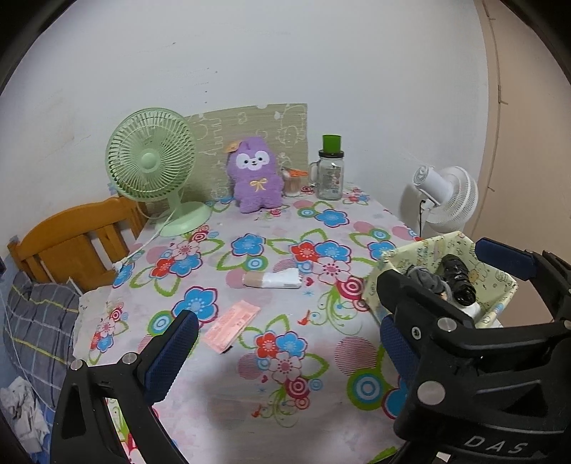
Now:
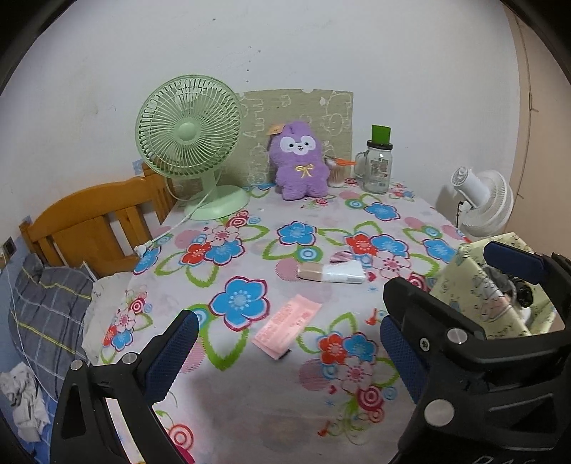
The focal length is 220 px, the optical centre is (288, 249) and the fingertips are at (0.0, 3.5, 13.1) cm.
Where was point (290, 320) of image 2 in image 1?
[232, 321]
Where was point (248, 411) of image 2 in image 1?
[198, 395]
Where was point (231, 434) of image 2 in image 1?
[185, 414]
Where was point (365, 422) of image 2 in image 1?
[292, 408]
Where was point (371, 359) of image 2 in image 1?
[300, 355]
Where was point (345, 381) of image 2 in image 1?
[276, 372]
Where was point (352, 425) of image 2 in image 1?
[280, 410]
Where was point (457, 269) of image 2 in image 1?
[380, 273]
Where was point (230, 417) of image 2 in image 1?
[185, 400]
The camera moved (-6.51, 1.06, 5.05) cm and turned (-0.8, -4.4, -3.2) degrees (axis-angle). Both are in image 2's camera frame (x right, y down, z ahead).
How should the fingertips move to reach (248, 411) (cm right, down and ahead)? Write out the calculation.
Match in image 1: (198, 395)
Lens distortion: too large to triangulate
Depth ~ 17.3 cm
Right of the camera ~ -4.0 cm
Down from the camera ~ 16.1 cm
Offset = (right, down, depth) - fingertips = (-4.0, 16.1, 17.3) - (0.0, 3.5, 13.1) = (-4.0, 12.6, 4.2) cm
If I closed now, would that point be between the fingertips? no
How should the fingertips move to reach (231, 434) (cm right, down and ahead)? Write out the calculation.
Match in image 1: (185, 414)
Lens distortion: large, but it has little effect on this depth
Corrected for the turn = (185, 414) rotated by (0.8, 4.4, 3.2) degrees = (197, 399)
Disparity in y = 399 - 434 = -35 px
Pixels from centre = 399 - 249 = 150 px
Depth = (focal length * move down - pixels from centre * move ahead) / disparity = (220 * 1.06 - 150 * 5.05) / (-35) = (233.2 - 757.5) / (-35) = -524.3 / (-35) = 15.0 cm
Right of the camera ~ -5.5 cm
Down from the camera ~ 17.7 cm
Offset = (right, down, depth) - fingertips = (-5.5, 17.7, 15.0) - (0.0, 3.5, 13.1) = (-5.5, 14.2, 1.9) cm
If I closed now, would that point be between the fingertips? no
